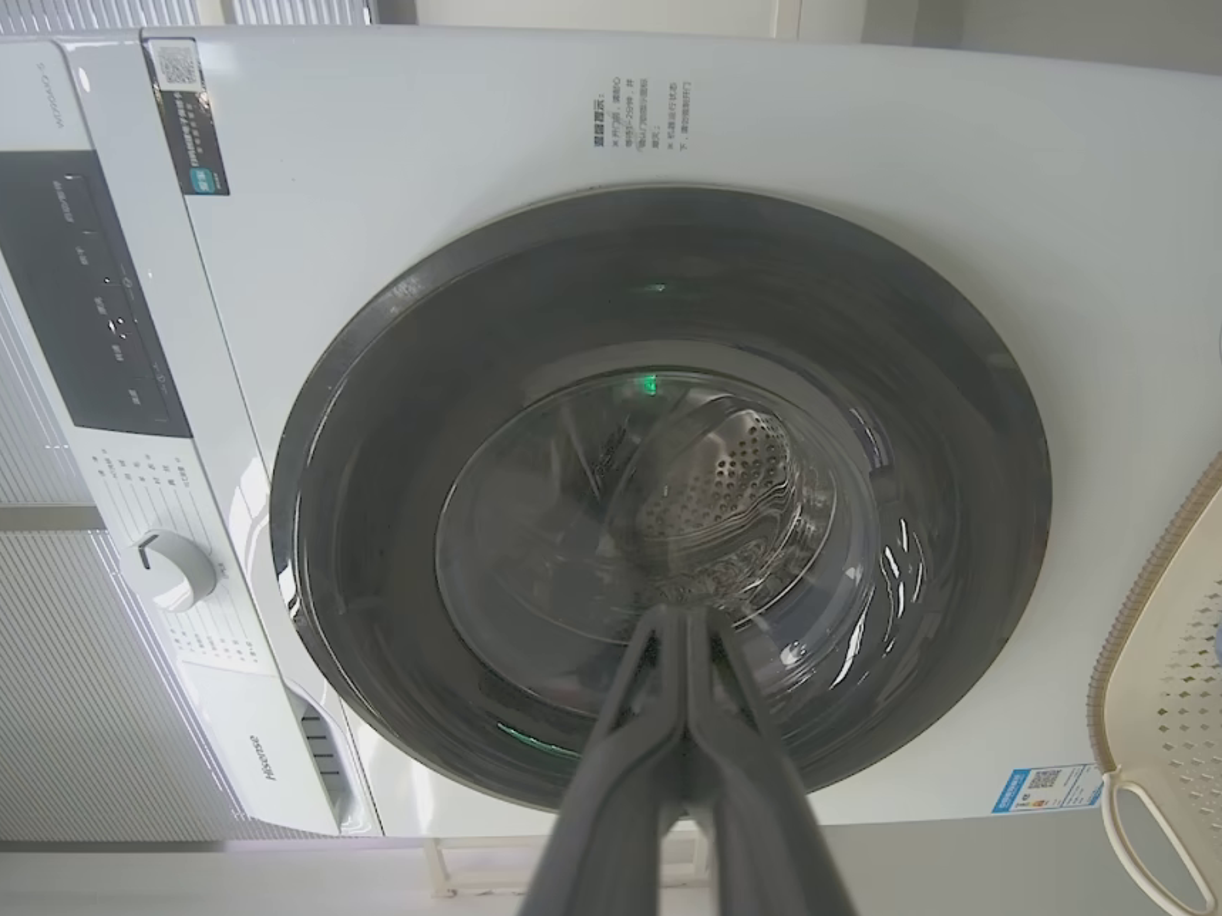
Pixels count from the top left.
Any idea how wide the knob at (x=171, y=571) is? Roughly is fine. 50 millimeters
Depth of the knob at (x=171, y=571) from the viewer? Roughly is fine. 423 millimeters
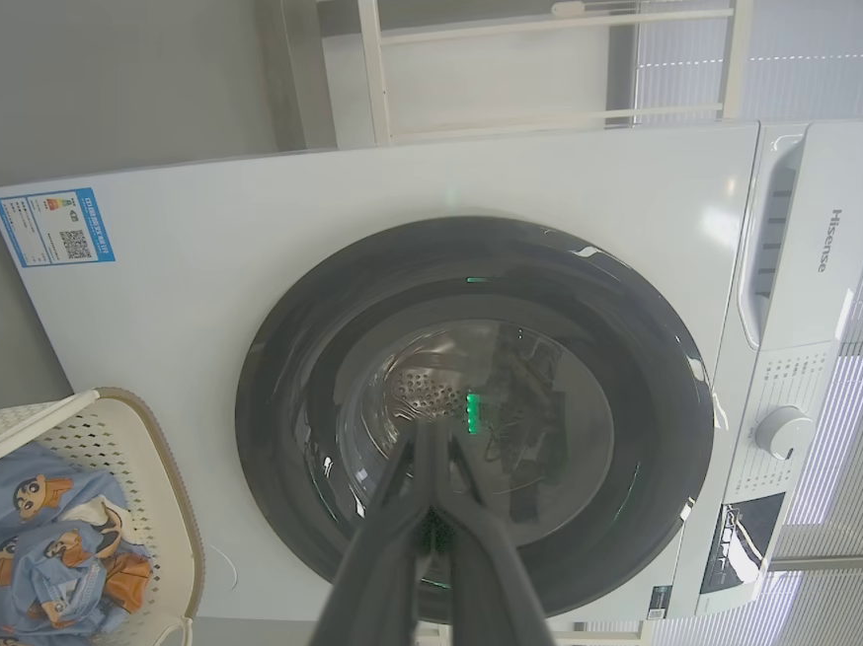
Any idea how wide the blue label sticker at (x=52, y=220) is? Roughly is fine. 64 millimeters
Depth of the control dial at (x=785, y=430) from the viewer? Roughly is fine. 461 millimeters
